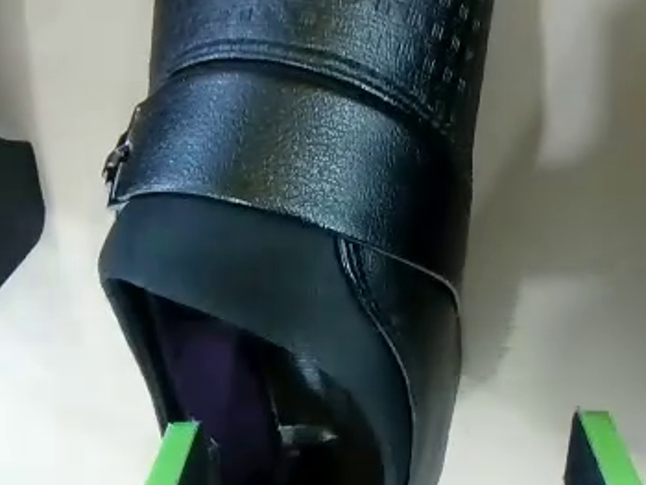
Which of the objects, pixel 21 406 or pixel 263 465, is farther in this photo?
pixel 21 406

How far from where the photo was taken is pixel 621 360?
194 millimetres

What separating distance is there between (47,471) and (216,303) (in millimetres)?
342

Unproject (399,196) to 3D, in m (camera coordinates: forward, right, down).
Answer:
(0.114, 0.013, -0.008)

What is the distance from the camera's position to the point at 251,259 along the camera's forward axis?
0.11 meters

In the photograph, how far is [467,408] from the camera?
22.6 centimetres

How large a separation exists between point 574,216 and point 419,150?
8.3 cm

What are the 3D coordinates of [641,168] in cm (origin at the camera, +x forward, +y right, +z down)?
(16.6, 8.6, -2.0)

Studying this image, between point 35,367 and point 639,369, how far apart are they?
0.940 feet

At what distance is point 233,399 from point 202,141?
7.4 centimetres

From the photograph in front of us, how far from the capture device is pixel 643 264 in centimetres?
17.8

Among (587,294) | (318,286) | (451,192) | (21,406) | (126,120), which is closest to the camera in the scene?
(318,286)

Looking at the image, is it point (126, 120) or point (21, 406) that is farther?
point (21, 406)

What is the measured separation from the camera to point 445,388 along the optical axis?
138 millimetres

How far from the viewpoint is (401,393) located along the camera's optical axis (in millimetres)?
116

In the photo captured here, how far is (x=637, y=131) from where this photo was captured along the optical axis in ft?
0.53

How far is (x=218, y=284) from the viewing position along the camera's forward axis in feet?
0.35

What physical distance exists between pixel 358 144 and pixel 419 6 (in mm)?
31

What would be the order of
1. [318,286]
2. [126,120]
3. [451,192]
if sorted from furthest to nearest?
[126,120], [451,192], [318,286]

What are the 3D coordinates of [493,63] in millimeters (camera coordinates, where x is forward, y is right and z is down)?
(171, 45, -48)

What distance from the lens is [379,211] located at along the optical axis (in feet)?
0.37

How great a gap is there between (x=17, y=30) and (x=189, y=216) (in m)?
0.17
